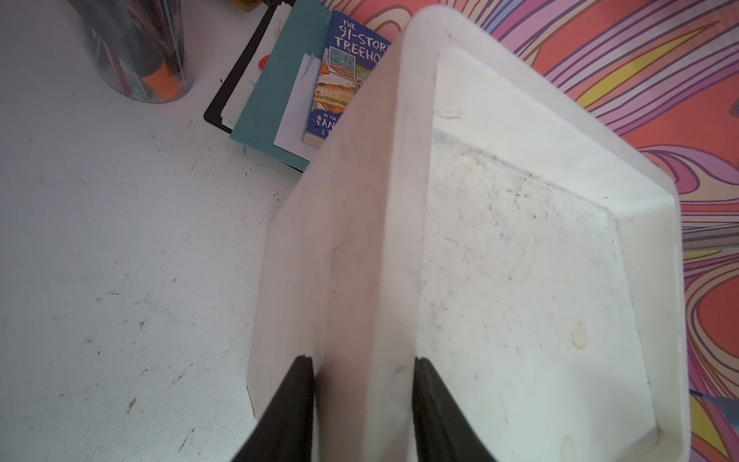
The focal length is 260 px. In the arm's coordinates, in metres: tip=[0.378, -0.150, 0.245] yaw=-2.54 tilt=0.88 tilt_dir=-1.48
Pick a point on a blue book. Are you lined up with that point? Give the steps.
Blue book: pixel (355, 50)
Going straight down, the gripper lands at: (370, 373)
Error right in the image ≈ 0.077 m, after correcting for the viewing angle (in raw pixels, the point is left of the landing spot)
Error up in the image ≈ 0.347 m
Image right, in the arm's axes = (cos(yaw), sin(yaw)) = (cos(-2.54), sin(-2.54)) = (-0.824, -0.566)
Image up, in the arm's axes = (-sin(yaw), cos(yaw)) = (0.566, -0.824)
Move = error right * image right + error up * image up = 0.077 * (-0.824, -0.566) + 0.347 * (0.566, -0.824) = (0.133, -0.330) m
Goal = tip + move = (0.378, -0.150) + (0.133, -0.330) = (0.511, -0.480) m
Distance to move = sqrt(0.133^2 + (-0.330)^2) = 0.356 m
Lined up (within 0.02 m)? 0.356 >= 0.02, so no
